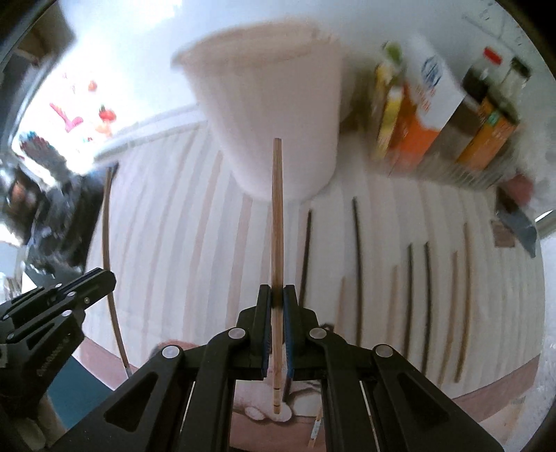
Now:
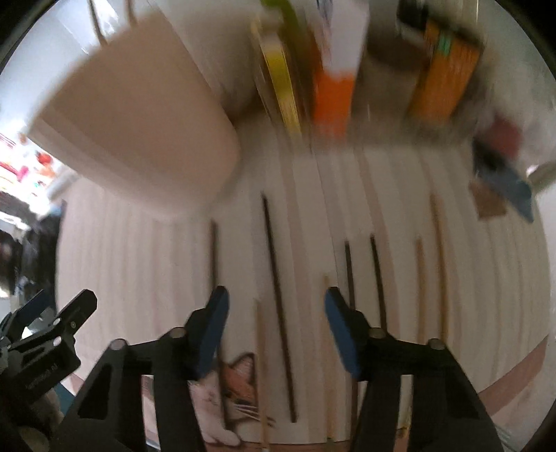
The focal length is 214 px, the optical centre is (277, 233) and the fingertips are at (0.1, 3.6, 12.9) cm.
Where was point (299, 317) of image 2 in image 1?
[373, 297]
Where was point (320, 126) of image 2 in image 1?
[399, 156]
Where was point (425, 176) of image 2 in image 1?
[462, 208]
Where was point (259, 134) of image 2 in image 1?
[349, 149]
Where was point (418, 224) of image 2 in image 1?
[455, 242]
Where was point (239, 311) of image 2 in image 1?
[326, 287]
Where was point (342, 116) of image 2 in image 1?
[418, 154]
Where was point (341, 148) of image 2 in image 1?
[409, 176]
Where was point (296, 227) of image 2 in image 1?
[377, 227]
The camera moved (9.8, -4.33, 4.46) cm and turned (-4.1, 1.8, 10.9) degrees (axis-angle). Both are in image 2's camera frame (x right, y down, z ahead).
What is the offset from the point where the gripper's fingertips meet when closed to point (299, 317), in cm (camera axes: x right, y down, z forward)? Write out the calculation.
Match in image 1: (373, 297)
Lens distortion: too large to triangulate
Depth by eye ~ 19.3 cm
Right of the camera ~ 2.2 cm
Down from the camera ~ 8.1 cm
Offset = (right, down, depth) - fingertips = (2.2, 8.1, 19.3) - (0.1, 3.6, 12.9) = (2.1, 4.5, 6.4) cm
Between the fingers? no
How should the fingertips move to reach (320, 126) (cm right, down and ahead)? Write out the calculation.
Match in image 1: (399, 156)
Lens distortion: too large to triangulate
Depth by eye ~ 21.3 cm
Right of the camera ~ 4.8 cm
Down from the camera ~ -11.9 cm
Offset = (right, down, depth) - fingertips = (4.8, -11.9, 21.3) - (0.1, 3.6, 12.9) = (4.7, -15.5, 8.4) cm
Between the fingers? no
